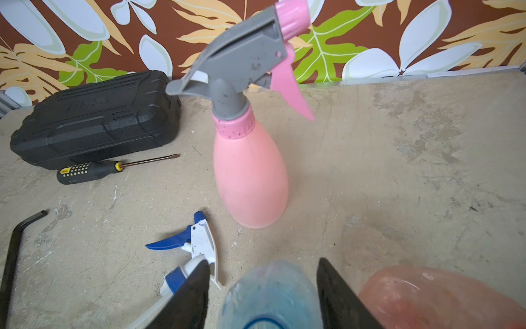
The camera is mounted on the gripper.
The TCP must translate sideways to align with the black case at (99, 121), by twenty-five centimetres to the left.
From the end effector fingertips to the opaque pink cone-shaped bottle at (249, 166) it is eight centimetres.
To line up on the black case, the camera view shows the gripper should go up.
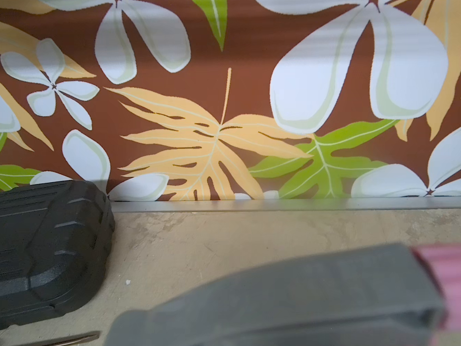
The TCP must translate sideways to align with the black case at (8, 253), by twenty-one centimetres to the left.
